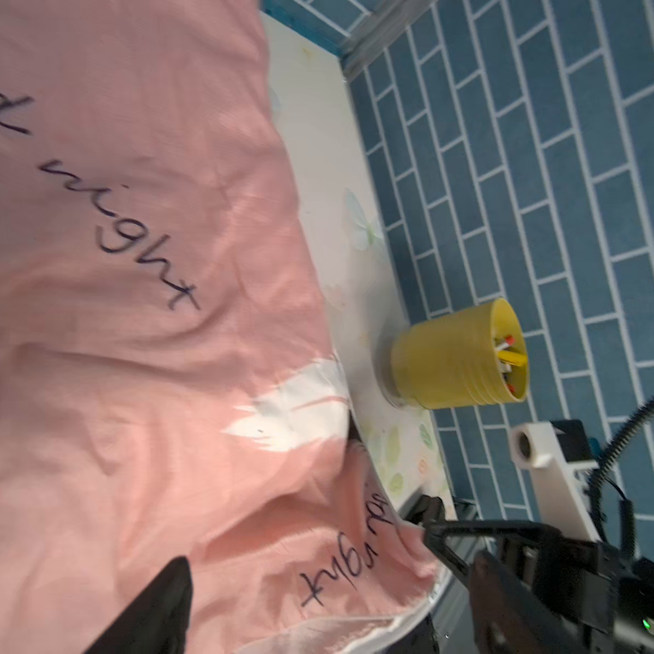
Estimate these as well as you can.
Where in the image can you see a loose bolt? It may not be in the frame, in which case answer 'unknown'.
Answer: unknown
